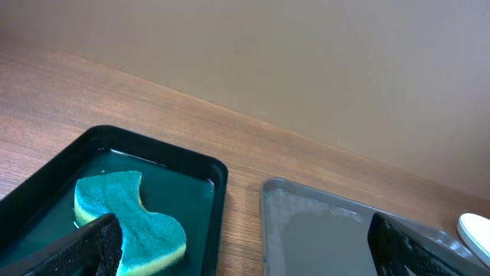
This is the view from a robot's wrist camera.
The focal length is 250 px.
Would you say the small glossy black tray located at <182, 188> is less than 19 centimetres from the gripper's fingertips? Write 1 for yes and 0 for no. 0
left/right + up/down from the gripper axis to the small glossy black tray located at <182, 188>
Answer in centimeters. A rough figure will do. It's 8 centimetres to the left and 14 centimetres down.
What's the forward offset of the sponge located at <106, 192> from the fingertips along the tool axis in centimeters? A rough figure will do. 13 centimetres along the approach axis.
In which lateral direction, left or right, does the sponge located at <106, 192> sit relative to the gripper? I'm going with left.
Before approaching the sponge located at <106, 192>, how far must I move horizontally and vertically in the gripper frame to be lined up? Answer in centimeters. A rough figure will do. Aligning the claw with the sponge located at <106, 192> in the gripper's own frame takes 14 centimetres to the left and 9 centimetres down.
